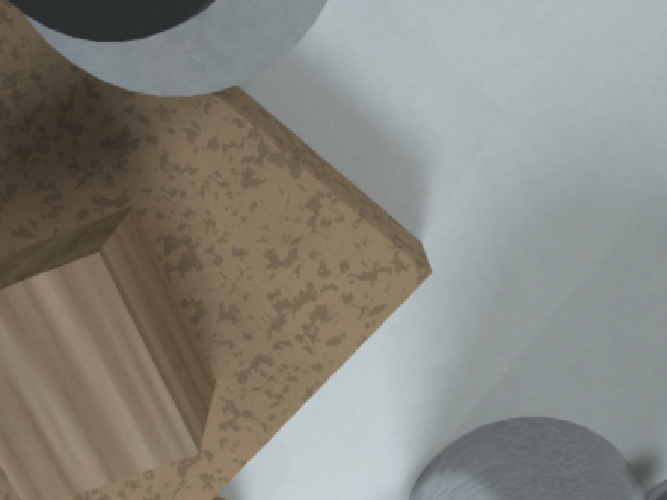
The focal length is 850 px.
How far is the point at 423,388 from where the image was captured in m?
0.25

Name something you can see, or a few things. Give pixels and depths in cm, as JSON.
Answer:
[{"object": "box", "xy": [30, 177], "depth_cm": 20.2}, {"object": "block", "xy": [74, 360], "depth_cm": 18.0}]

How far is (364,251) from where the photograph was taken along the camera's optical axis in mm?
210

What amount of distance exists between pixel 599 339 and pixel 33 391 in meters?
0.16

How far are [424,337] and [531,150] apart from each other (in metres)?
0.06

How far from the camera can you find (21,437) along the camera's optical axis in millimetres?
185

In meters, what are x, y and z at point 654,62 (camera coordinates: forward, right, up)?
(0.223, 0.082, 0.048)

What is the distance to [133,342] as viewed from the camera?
179 millimetres

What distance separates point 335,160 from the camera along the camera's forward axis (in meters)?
0.23

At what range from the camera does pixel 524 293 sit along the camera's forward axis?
0.795ft

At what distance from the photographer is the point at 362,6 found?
217mm

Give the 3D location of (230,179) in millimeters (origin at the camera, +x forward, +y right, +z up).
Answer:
(203, -25, 17)

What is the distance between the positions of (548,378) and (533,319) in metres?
0.02

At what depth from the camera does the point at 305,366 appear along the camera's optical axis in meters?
0.22
